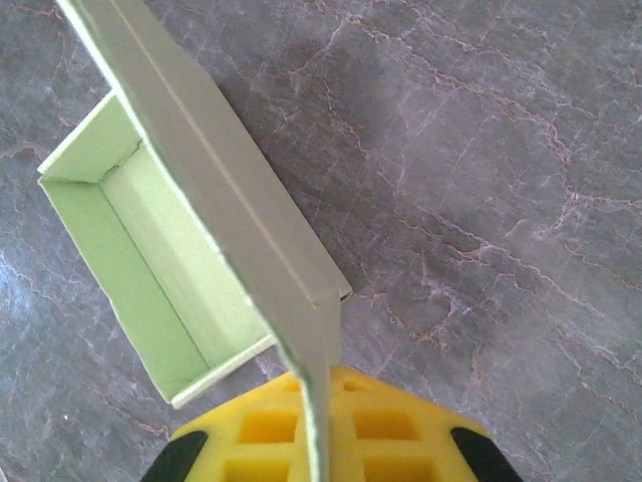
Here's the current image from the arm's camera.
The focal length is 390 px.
Looking at this photo, would you say the spot at (619, 320) is nearer to the camera than the tray at (150, 261)? Answer: yes
Report the depth value at the spot at (437, 308). Answer: 197 mm
Determine the distance from the tray at (150, 261) to the spot at (64, 68). Answer: 151 mm
Which lies at a shorter distance from the camera: the spot at (627, 171) or the spot at (64, 68)? Answer: the spot at (627, 171)
